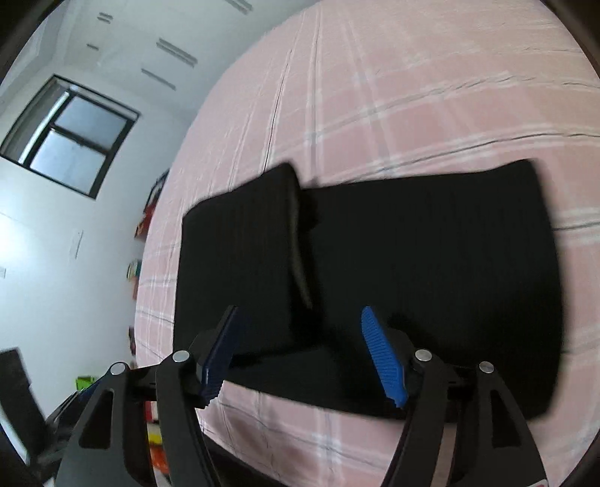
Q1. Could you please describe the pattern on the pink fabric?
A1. The pink fabric has a plaid pattern of pale, whitish lines crossing each other.

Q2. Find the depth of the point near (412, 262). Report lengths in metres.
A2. 0.157 meters

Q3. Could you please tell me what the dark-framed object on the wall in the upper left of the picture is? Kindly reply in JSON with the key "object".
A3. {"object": "window"}

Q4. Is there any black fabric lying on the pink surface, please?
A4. Yes, there is.

